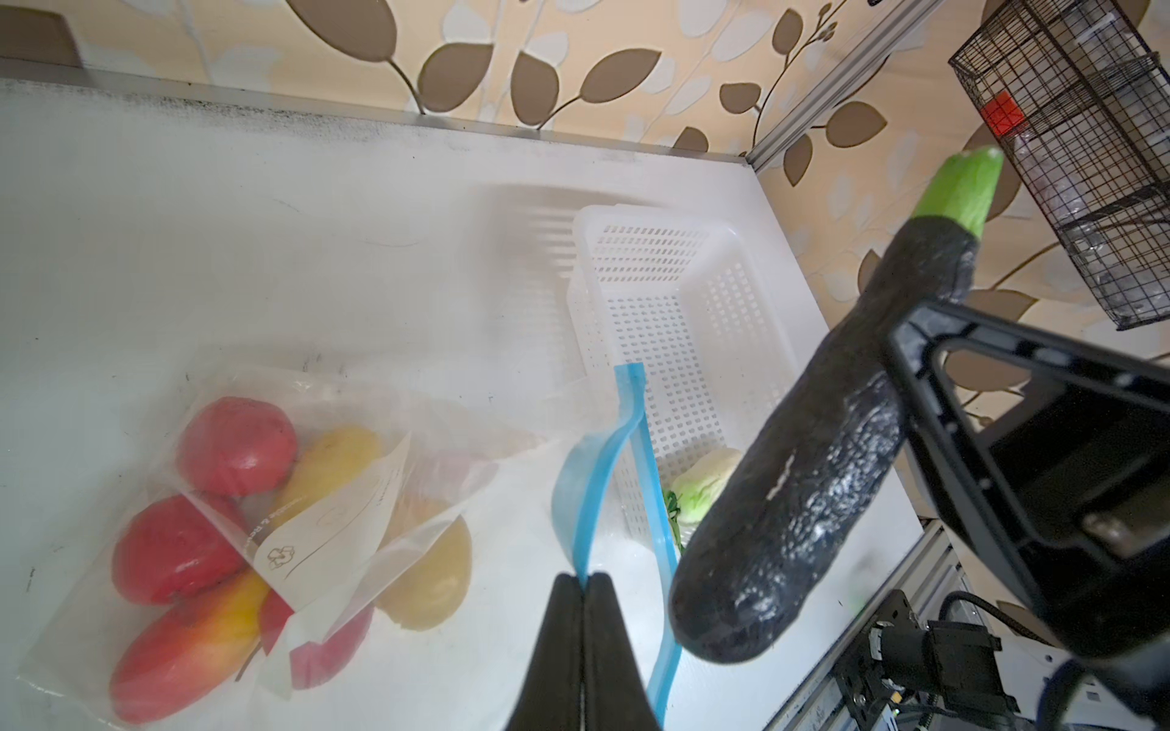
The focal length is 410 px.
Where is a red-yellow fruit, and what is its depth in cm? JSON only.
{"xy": [184, 638], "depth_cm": 22.4}
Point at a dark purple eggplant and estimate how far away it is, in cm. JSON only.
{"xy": [824, 443], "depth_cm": 12.2}
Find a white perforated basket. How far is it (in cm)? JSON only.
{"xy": [671, 303], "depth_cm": 56.5}
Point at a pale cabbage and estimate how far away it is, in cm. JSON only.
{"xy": [702, 482], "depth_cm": 42.1}
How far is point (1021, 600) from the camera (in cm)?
10.8
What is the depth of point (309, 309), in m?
0.348
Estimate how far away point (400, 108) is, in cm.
47.7
